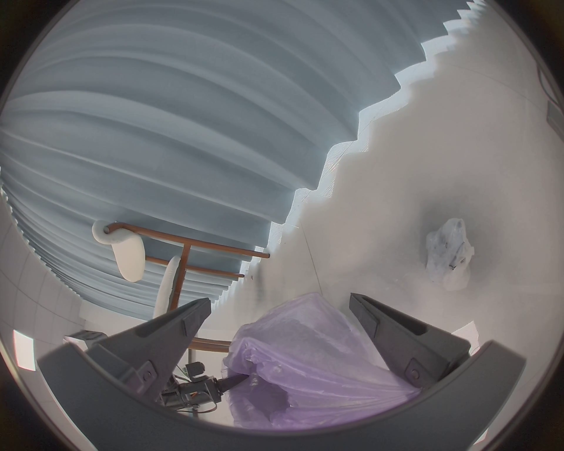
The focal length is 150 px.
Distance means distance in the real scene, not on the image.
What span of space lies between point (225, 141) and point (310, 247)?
452mm

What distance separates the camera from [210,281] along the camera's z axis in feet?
3.185

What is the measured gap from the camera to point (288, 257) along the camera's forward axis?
2.148 feet

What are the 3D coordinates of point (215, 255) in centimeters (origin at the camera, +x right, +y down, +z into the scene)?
(-39.7, 17.7, 86.3)

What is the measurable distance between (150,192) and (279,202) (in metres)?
0.535

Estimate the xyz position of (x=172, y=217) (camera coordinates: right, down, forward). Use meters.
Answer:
(-0.446, -0.036, 0.546)

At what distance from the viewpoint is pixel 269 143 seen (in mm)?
434

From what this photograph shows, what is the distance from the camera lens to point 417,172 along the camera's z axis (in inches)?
10.97

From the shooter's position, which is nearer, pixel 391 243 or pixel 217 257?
pixel 391 243

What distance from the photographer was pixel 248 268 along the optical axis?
94.9cm

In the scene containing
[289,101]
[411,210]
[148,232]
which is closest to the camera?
[411,210]

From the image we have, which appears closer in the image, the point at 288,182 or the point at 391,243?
the point at 391,243

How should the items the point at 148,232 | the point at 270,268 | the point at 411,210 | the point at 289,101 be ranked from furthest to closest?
the point at 270,268, the point at 148,232, the point at 289,101, the point at 411,210

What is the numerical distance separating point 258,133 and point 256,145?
3.9cm

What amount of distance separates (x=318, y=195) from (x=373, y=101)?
0.403 meters

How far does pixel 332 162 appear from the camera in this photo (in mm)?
572

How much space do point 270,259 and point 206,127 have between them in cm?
63.3

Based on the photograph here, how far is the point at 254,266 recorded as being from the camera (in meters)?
0.891

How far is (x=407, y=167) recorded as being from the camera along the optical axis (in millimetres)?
302

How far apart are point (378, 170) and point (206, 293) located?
4.573ft

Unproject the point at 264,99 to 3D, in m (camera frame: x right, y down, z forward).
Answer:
(-0.049, -0.372, 0.370)

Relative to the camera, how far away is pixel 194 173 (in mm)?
458

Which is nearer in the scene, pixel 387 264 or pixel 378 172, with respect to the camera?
pixel 387 264
